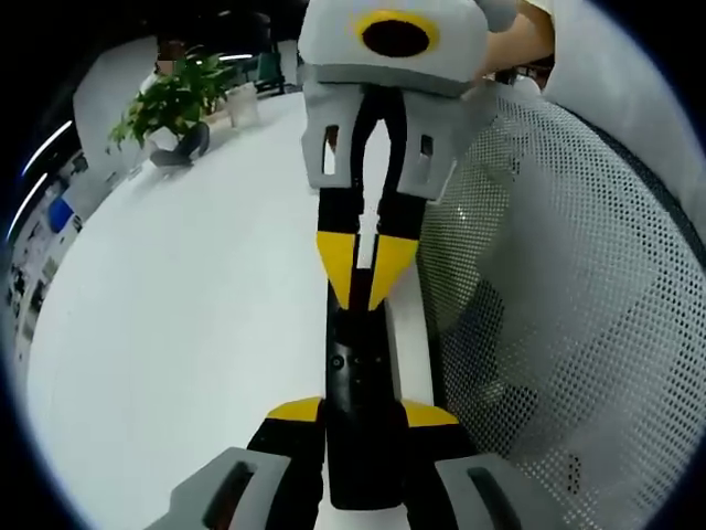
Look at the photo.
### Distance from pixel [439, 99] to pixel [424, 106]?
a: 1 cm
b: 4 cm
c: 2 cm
a: 1 cm

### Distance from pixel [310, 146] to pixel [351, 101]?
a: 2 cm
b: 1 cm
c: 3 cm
c: 3 cm

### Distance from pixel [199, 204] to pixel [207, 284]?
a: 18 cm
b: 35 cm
a: 18 cm

